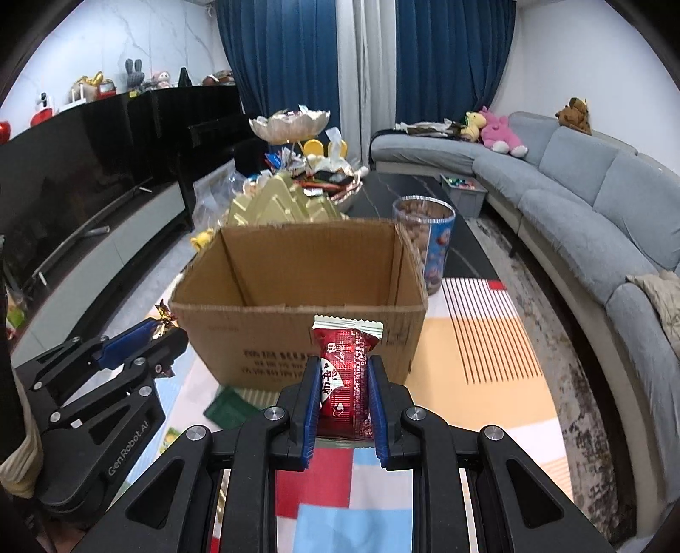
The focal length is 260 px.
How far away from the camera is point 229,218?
37.1 cm

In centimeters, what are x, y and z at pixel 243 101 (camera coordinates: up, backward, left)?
(199.8, -205.0, 105.0)

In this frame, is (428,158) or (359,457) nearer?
(359,457)

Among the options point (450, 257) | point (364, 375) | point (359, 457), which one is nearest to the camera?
point (364, 375)

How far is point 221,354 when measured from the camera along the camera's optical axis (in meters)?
0.247

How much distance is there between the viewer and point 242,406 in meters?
0.277

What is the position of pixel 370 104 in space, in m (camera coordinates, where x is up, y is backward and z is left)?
(1.791, -2.017, -0.252)

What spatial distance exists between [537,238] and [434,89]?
6.466 ft

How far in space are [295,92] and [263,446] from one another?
2.742 meters

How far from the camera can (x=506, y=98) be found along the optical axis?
1.763 metres

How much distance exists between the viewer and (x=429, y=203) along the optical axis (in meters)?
0.402

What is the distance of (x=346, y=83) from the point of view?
6.204 feet

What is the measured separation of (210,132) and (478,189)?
187.0cm

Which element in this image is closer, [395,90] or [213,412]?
[213,412]

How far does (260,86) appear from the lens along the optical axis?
1.902 metres

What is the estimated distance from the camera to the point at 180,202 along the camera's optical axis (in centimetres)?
143.6

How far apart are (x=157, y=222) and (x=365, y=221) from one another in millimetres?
1534

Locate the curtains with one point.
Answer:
(289,64)
